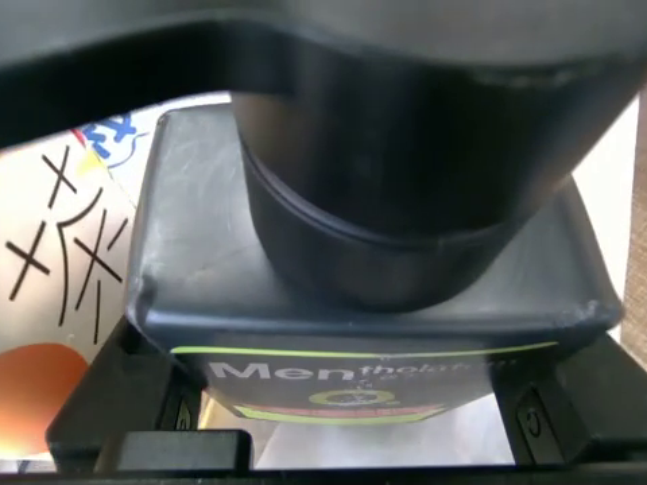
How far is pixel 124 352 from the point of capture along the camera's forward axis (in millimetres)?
80

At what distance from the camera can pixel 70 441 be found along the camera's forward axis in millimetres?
66

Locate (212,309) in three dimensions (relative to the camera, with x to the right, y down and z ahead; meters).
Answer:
(-0.015, 0.009, 0.060)

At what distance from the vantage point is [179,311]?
5.9cm

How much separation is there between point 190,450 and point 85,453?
0.059ft

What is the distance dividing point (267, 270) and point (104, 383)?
39mm

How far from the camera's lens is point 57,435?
66mm

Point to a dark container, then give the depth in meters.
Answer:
[365,330], 0.061 meters

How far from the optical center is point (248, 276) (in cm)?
6.2

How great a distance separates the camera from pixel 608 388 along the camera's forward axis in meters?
0.075

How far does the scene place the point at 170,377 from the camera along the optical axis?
0.077 meters

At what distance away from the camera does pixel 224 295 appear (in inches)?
2.38

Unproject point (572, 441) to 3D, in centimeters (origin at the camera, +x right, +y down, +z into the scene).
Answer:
(4.0, 3.2, 7.3)
